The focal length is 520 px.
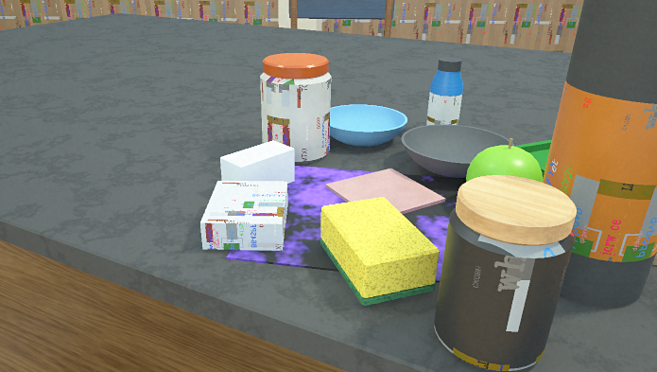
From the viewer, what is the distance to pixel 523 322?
12.19 inches

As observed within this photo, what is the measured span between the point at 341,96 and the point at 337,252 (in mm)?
537

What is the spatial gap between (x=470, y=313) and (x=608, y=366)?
0.344 feet

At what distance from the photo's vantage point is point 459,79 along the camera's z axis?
688 mm

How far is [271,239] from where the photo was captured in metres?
0.446

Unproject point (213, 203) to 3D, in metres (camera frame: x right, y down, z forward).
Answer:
(-0.105, 0.016, 0.468)

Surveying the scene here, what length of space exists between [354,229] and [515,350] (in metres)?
0.147

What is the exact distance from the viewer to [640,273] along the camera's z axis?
0.386 metres

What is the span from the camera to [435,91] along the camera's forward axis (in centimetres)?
69.4

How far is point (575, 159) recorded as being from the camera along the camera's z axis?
14.50 inches

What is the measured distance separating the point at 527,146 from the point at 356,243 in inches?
14.74

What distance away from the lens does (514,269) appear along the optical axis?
294 millimetres

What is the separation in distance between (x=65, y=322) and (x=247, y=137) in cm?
89.0

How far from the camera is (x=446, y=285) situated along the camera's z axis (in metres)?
0.332

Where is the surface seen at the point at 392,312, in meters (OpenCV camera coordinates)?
(0.047, 0.094, 0.383)

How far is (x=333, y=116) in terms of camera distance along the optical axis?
0.737 meters

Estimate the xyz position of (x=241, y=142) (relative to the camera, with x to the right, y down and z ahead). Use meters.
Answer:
(-0.118, -0.059, 0.697)
